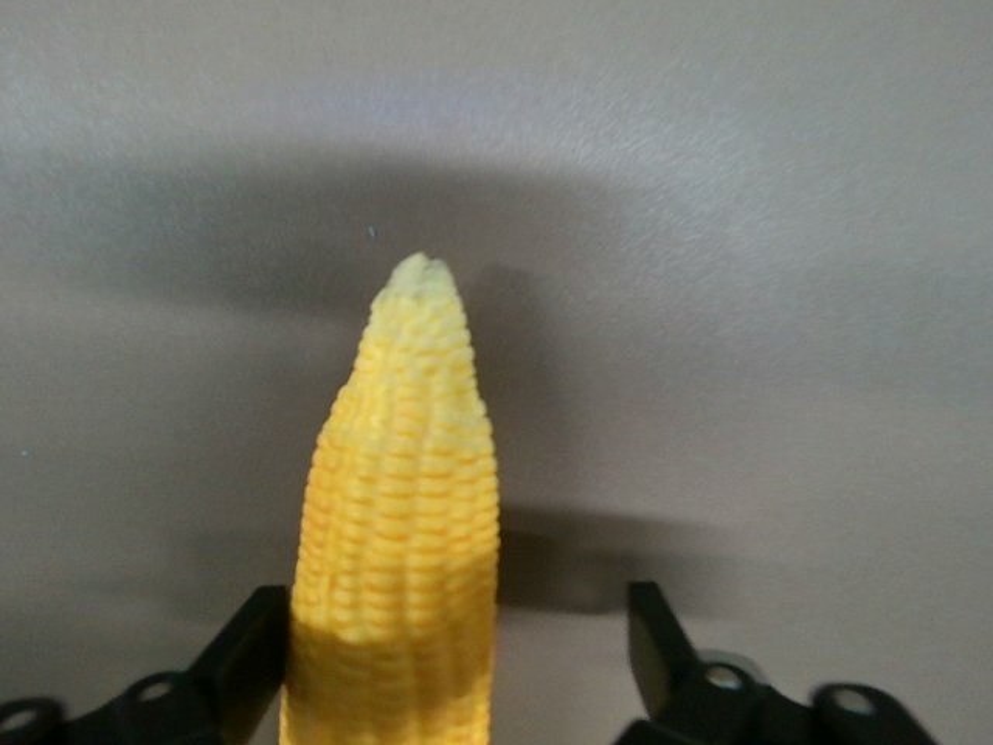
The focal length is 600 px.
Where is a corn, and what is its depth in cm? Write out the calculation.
Pixel: (394, 585)
Edges: (306, 496), (496, 510)
Apparent size = √((496 − 306)² + (510 − 496)²) = 191 px
Real size ≈ 3.9 cm
Distance = focal length × real size ÷ apparent size = 600 × 3.9 ÷ 191 = 12.3 cm
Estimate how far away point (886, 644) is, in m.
0.160
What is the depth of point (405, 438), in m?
0.114
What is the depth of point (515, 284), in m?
0.138
